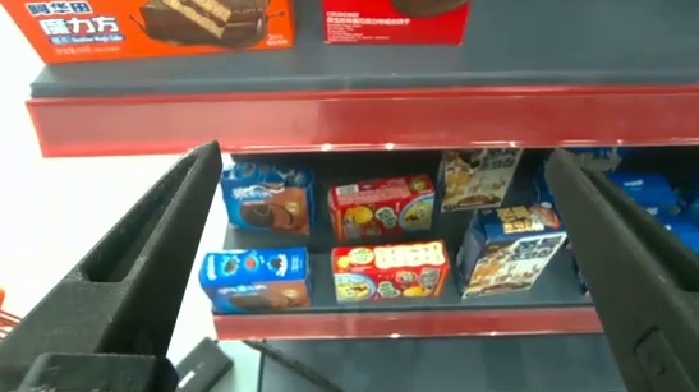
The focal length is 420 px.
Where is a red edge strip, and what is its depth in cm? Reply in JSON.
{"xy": [695, 114], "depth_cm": 28.4}
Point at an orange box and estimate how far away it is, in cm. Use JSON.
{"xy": [110, 4], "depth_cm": 26.2}
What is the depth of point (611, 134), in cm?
28.9
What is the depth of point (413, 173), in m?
0.71
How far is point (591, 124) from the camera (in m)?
0.28
